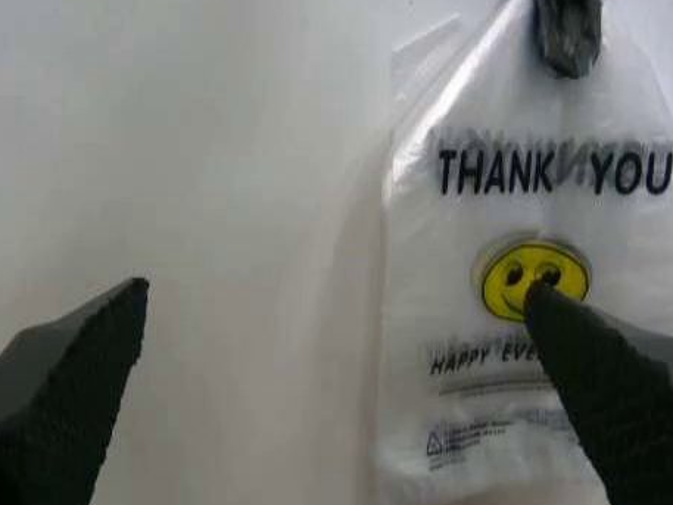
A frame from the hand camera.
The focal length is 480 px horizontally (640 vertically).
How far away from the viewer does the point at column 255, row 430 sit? About 20 inches.
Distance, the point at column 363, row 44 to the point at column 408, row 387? About 10 inches.
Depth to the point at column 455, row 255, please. About 18 inches.
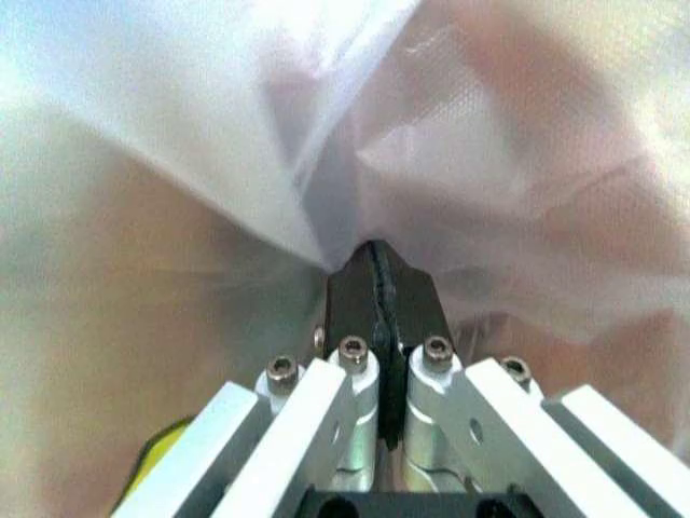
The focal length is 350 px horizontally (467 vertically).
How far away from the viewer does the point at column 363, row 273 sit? About 5 inches.
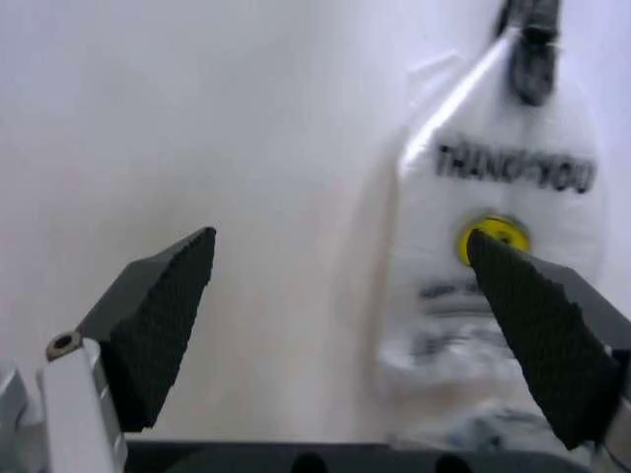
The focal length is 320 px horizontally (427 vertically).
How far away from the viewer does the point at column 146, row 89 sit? About 15 inches.
